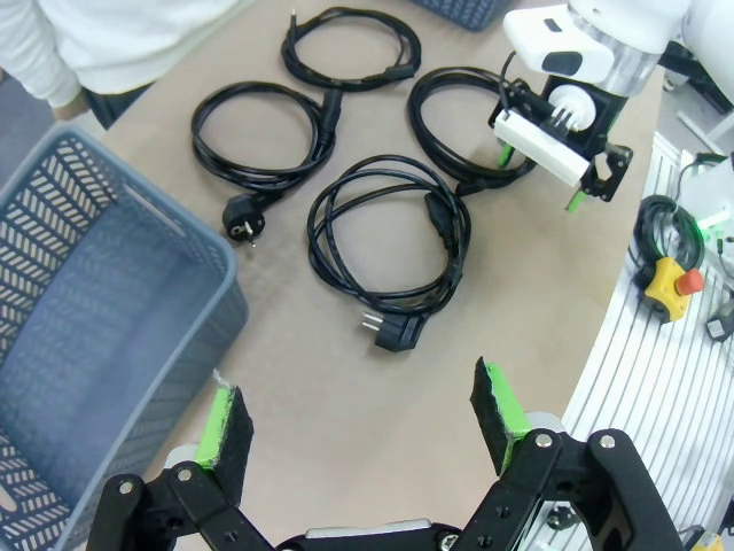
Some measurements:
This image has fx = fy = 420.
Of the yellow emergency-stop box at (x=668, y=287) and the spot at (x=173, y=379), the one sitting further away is the yellow emergency-stop box at (x=668, y=287).
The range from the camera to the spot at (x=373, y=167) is 43 centimetres.
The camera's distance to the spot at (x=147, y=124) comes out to 41 centimetres.
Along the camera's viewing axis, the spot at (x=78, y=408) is 32 centimetres out.
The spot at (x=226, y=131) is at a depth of 42 centimetres.
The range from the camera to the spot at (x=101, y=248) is 36 centimetres.
